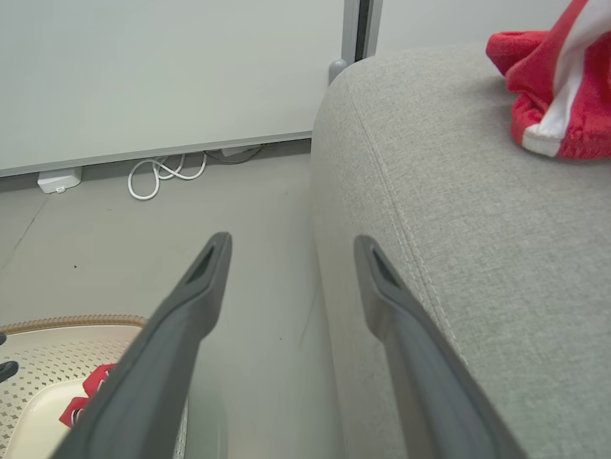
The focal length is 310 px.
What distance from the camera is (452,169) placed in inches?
8.82

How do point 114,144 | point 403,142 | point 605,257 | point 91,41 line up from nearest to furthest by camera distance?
point 605,257, point 403,142, point 91,41, point 114,144

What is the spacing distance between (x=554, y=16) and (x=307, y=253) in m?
0.729

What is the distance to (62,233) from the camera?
668mm

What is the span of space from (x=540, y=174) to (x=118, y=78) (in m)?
0.723

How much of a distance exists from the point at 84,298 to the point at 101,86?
1.399ft

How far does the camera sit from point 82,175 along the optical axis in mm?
808

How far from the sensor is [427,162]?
0.776 feet

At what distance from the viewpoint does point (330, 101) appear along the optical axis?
1.267ft

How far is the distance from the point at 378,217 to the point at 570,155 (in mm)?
129

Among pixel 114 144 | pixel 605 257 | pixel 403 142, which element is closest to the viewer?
pixel 605 257

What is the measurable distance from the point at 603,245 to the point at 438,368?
173 millimetres

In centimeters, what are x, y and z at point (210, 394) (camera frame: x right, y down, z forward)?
(-14.0, 24.4, 45.1)

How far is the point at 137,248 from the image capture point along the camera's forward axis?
63.6 cm

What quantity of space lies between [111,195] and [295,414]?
2.176ft

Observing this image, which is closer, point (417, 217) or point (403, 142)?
point (417, 217)

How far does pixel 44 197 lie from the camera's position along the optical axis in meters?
0.752

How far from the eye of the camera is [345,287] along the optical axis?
0.271 metres

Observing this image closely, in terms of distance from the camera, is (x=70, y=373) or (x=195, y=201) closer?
(x=70, y=373)

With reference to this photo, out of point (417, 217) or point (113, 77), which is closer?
point (417, 217)

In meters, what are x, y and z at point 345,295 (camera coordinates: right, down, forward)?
(0.034, 0.056, 0.267)

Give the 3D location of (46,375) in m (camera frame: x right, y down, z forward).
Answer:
(-0.372, 0.210, 0.420)

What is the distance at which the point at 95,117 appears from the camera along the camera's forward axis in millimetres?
656
